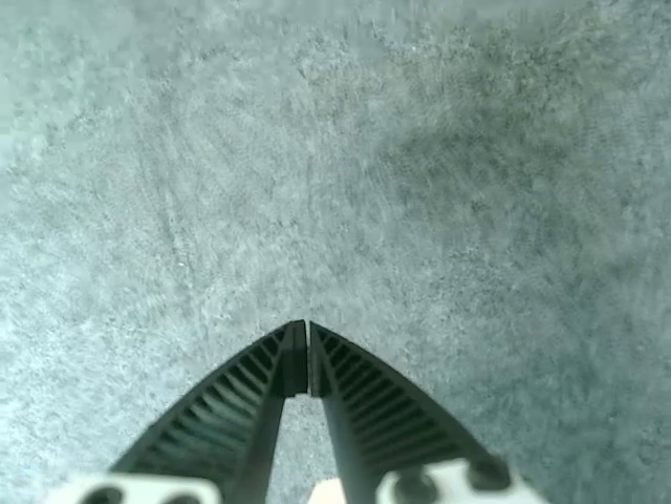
From where this photo was taken, how far away is the point at (509, 308)? A rough figure will do. Don't use digits.
Answer:
two hundred twenty-seven millimetres
From the camera's point of view, which is nearer: the point at (101, 16) or the point at (644, 215)?
Answer:
the point at (644, 215)
Can you measure the point at (250, 51) to the point at (509, 308)? A rough figure will do. Don't use digits.
Answer:
one hundred eighty-three millimetres
Based on this photo, what's the distance between the point at (644, 215) and the point at (101, 16)? A rough figure will do. Don't use digits.
Answer:
two hundred ninety-four millimetres
How far does the camera sit from the point at (250, 51)? A rough figure will do. Don't use digits.
Answer:
two hundred forty-six millimetres
Is the point at (229, 295) at less than 500 millimetres from the camera? (yes/no)
Answer:
yes
How far away does the point at (567, 405) sit from the point where this was shot? A rough figure will do. Don't use digits.
Answer:
two hundred twenty-three millimetres
Are the camera and the point at (539, 298) separated by more than 400 millimetres? (yes/no)
Answer:
no
